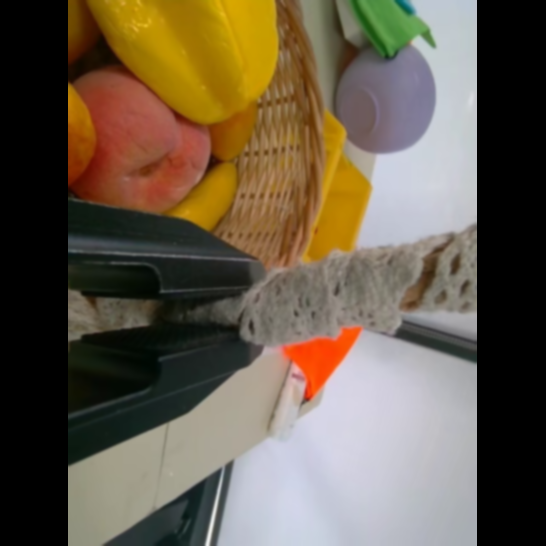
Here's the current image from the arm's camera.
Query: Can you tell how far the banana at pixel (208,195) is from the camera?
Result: 21.8 centimeters.
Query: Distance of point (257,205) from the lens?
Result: 24.8 centimeters.
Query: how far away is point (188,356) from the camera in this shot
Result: 6.1 centimeters.
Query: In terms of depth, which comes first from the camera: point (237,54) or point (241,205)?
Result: Point (237,54).
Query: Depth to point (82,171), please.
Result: 14.0 centimeters.
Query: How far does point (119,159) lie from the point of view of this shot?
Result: 14.9 centimeters.
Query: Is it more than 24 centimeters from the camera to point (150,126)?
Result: No.
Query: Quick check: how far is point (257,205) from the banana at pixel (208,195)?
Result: 4.3 centimeters.
